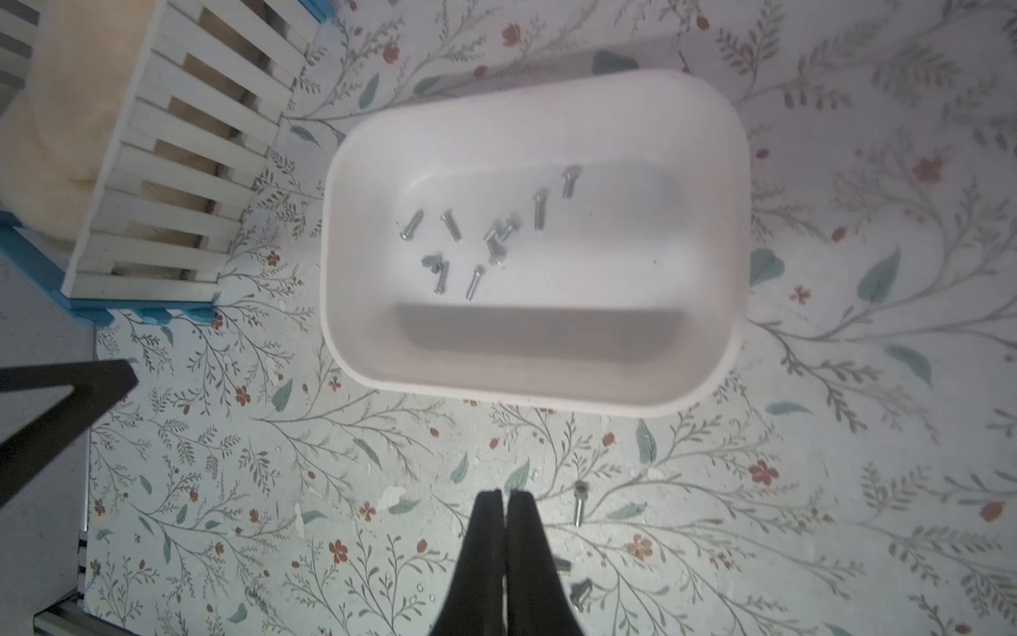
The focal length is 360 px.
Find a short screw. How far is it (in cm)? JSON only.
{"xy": [542, 193], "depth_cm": 25.8}
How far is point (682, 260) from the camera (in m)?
0.231
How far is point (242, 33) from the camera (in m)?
0.281
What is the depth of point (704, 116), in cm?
17.9
